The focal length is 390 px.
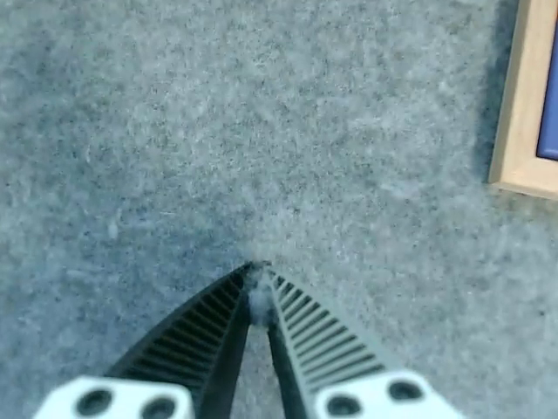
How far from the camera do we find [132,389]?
7.3cm

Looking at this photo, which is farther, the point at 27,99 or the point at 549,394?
the point at 27,99

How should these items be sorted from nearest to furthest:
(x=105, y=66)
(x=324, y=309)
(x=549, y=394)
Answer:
(x=324, y=309), (x=549, y=394), (x=105, y=66)

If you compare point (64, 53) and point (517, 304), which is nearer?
point (517, 304)

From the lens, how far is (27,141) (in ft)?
0.484

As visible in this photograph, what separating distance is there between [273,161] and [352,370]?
0.257 ft

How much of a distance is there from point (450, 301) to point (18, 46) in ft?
0.604

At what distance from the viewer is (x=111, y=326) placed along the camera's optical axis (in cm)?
13.7

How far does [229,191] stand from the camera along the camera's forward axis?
0.139 meters

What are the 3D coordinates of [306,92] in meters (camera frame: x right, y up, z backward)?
(0.010, 0.042, -0.141)

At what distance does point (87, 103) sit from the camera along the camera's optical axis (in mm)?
147

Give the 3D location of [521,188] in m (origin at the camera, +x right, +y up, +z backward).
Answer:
(0.078, 0.007, -0.127)

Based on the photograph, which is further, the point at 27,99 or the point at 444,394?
the point at 27,99

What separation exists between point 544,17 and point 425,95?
0.048 m

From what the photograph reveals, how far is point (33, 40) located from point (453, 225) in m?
0.170

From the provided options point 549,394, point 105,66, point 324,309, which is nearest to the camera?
point 324,309

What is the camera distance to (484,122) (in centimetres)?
13.4

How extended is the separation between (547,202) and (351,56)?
0.082m

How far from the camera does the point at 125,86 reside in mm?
147

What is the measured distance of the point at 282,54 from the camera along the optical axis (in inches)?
5.64

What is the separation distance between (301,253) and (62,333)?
88 millimetres

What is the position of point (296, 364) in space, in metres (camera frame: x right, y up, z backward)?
(0.004, -0.033, -0.085)

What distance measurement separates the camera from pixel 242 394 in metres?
0.131
